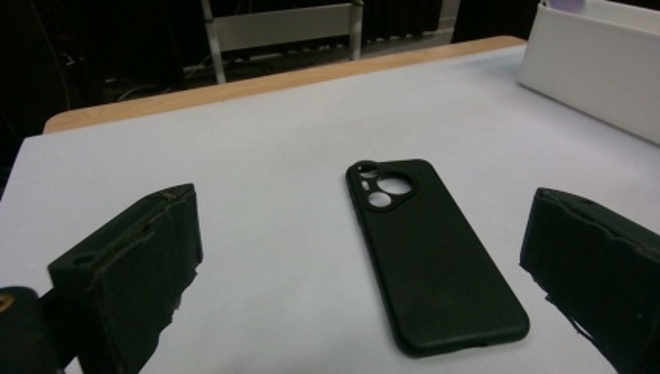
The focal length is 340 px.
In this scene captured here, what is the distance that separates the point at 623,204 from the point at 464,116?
169 millimetres

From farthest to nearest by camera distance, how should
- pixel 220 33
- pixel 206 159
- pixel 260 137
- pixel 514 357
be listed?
pixel 220 33, pixel 260 137, pixel 206 159, pixel 514 357

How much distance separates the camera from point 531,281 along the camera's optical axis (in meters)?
0.217

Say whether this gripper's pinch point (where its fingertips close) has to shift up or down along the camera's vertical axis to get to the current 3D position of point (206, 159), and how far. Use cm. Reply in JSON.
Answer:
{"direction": "up", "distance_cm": 3.3}

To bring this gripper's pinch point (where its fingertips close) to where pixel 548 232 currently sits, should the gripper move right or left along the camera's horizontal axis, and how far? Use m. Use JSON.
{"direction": "right", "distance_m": 0.045}

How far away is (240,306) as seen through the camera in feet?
0.665

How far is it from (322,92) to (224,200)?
0.704ft

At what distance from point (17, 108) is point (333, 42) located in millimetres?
1745

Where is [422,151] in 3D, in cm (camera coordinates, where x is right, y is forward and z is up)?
(9.0, 32.9, 3.5)

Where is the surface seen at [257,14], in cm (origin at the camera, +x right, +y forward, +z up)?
(-34.4, 159.5, 81.9)

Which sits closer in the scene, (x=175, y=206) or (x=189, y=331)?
(x=175, y=206)

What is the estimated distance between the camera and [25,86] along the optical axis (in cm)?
106.9

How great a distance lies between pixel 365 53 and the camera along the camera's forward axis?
227.8 cm

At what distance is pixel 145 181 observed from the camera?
290 mm

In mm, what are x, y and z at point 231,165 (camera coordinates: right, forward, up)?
(-90, 308, 20)

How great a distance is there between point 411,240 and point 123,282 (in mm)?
193

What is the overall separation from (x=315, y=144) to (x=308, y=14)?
5.263 ft

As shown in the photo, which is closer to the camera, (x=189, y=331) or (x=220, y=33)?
(x=189, y=331)

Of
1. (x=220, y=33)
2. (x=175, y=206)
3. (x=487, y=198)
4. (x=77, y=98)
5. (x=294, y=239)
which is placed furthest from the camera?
(x=220, y=33)

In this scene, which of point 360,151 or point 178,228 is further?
point 360,151

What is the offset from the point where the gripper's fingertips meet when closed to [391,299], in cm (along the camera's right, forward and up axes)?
(2.6, 8.2, -5.8)

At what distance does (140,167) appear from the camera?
0.305m

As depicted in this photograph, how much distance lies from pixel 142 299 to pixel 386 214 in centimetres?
19.8

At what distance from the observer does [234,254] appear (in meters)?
0.232

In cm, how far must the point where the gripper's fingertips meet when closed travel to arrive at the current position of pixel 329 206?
15.7

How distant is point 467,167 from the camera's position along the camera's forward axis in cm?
31.1

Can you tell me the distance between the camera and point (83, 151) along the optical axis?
0.322 meters
